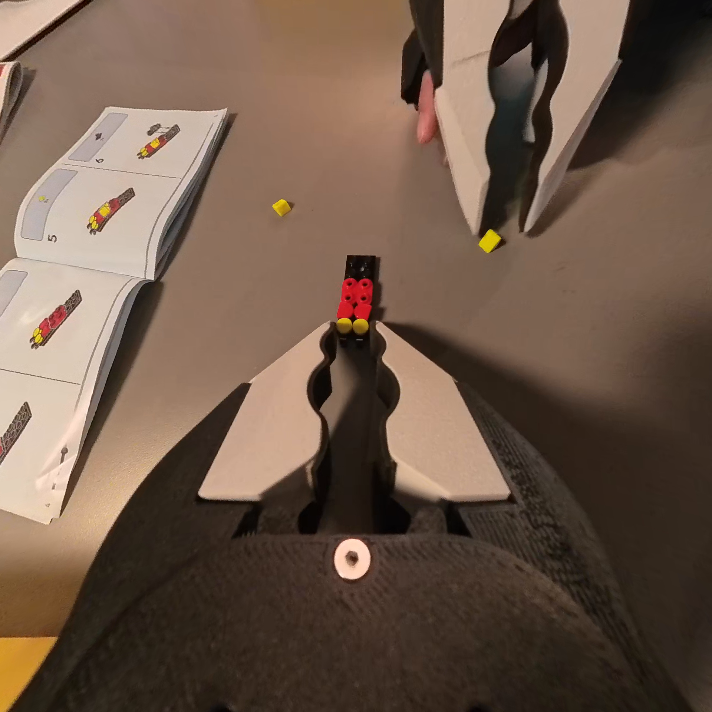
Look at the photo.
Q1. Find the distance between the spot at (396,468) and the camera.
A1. 0.070 m

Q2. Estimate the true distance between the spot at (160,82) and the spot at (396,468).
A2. 0.331 m

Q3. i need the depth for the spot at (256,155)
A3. 0.200 m

